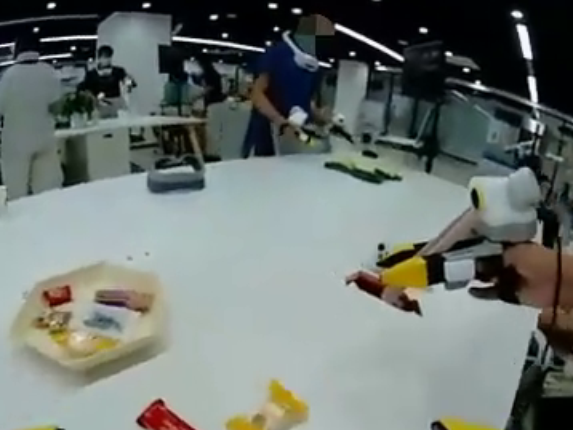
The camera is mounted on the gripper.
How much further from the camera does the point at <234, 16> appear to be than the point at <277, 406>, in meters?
5.19 metres
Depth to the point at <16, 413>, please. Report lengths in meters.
0.22 metres
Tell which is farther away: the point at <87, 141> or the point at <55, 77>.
the point at <87, 141>
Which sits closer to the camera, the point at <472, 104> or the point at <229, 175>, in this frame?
the point at <229, 175>
